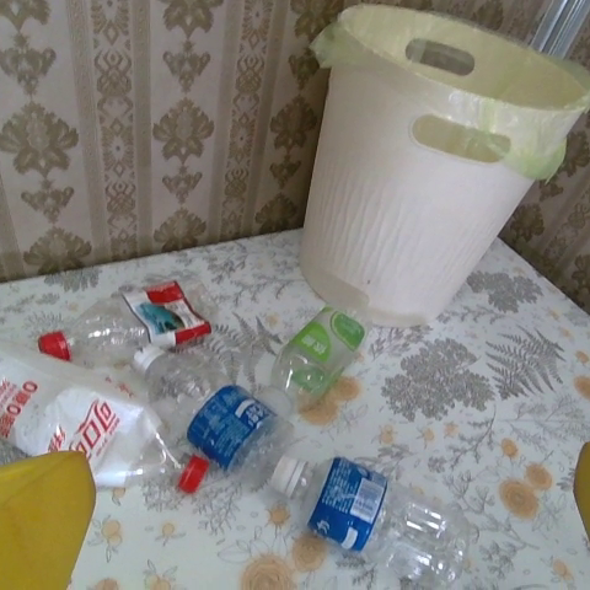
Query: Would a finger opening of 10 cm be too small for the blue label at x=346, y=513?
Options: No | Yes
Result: No
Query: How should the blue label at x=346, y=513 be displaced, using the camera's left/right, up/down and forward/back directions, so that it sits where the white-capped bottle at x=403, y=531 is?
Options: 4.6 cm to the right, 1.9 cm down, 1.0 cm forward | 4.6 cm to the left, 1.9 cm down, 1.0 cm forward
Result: 4.6 cm to the right, 1.9 cm down, 1.0 cm forward
